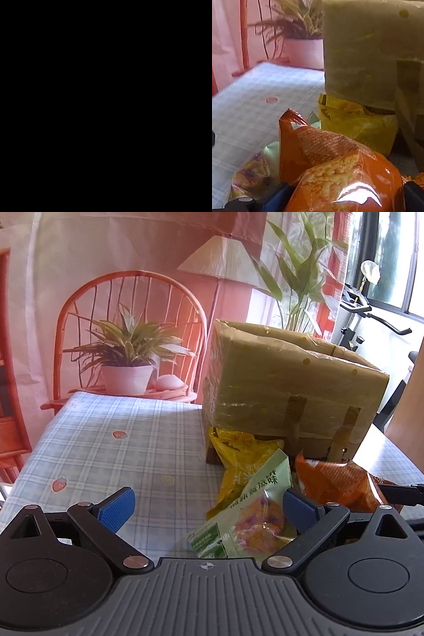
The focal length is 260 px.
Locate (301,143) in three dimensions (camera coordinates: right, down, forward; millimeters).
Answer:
(-10, 22, 156)

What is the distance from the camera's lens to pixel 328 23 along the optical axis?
12.56 inches

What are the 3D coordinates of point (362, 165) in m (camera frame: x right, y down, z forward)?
(0.022, 0.029, 0.124)

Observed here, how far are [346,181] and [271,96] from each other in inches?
17.94

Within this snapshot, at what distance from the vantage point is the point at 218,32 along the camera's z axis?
72.0 cm

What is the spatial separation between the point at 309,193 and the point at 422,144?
265 millimetres

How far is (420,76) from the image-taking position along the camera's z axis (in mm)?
286

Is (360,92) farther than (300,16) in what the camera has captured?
No

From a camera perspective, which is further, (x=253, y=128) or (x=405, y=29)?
(x=253, y=128)

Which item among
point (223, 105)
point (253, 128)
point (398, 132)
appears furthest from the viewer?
point (223, 105)

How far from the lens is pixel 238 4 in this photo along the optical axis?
26.37 inches

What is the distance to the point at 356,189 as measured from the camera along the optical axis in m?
0.111

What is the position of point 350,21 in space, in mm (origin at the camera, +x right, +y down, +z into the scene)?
(37, -101, 299)

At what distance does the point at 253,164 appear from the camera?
206 mm

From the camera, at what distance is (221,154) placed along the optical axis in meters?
0.403

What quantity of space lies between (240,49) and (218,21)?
111 millimetres

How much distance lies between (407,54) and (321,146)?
0.184m

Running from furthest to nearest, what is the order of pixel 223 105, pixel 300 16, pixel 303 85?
pixel 300 16, pixel 303 85, pixel 223 105

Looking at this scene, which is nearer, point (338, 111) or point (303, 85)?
point (338, 111)

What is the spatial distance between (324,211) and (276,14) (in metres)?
0.652

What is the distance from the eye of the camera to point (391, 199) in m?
0.114

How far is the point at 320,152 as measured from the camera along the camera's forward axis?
0.486 feet

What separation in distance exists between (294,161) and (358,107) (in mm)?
205
